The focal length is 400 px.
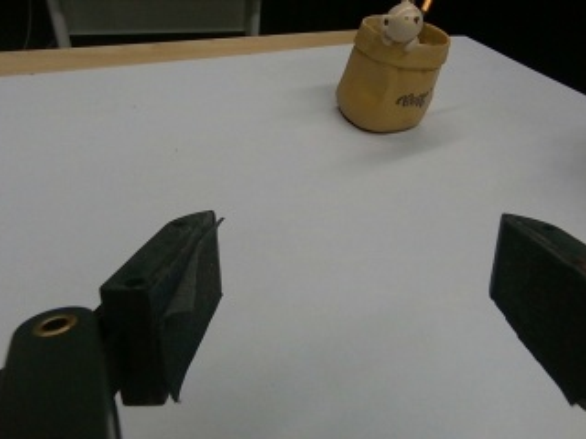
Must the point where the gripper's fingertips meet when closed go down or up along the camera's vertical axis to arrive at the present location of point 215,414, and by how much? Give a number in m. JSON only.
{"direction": "down", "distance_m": 0.071}

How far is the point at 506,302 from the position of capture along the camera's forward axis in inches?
3.60

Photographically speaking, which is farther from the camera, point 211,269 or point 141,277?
point 211,269

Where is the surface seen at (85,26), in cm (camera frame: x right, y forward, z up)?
(-73.6, 144.9, 68.6)

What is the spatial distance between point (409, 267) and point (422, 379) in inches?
2.76

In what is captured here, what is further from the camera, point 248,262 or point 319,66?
point 319,66

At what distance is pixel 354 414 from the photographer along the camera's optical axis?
0.168m

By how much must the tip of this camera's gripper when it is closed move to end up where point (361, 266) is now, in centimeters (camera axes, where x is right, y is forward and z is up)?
(2.4, 11.8, -2.0)

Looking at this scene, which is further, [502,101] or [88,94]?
[502,101]

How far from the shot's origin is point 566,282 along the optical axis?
0.072 metres

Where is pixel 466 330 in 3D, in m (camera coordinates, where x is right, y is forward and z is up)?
(0.093, 0.207, -0.059)

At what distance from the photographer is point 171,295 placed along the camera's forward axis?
0.073 metres

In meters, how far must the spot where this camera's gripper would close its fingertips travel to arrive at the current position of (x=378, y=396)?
0.097

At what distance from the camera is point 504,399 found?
180mm

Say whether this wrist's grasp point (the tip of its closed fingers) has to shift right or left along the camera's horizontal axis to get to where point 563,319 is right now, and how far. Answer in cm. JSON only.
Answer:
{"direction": "right", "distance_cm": 3.6}

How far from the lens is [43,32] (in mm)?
1494

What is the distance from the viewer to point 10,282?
193mm

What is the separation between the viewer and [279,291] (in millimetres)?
210

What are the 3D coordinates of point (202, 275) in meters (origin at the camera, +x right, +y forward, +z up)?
(-0.019, 0.084, -0.012)

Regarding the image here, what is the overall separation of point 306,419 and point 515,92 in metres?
0.477

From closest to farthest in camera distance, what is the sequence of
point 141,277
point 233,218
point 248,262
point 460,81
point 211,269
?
point 141,277 → point 211,269 → point 248,262 → point 233,218 → point 460,81

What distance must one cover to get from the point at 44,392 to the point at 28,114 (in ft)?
1.005

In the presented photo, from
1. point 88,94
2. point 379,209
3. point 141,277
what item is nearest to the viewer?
point 141,277

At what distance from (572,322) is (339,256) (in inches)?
6.49

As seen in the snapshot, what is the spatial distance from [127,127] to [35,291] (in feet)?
0.497

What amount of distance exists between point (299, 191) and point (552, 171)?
24.3 centimetres

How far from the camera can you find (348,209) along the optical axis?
26.7 centimetres
